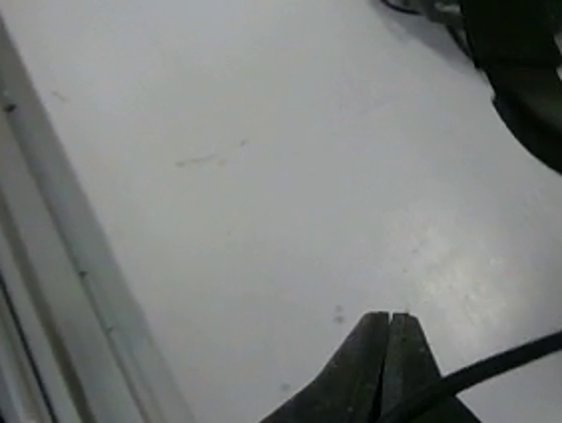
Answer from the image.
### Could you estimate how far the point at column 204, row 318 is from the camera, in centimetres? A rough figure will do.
39 cm or so.

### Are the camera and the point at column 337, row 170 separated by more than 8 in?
Yes

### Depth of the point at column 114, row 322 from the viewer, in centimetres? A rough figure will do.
Its depth is about 41 cm.

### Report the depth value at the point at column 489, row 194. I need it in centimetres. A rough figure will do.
Approximately 36 cm.

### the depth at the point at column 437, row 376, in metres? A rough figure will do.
Its depth is about 0.11 m.

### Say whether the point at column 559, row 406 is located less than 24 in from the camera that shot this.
Yes

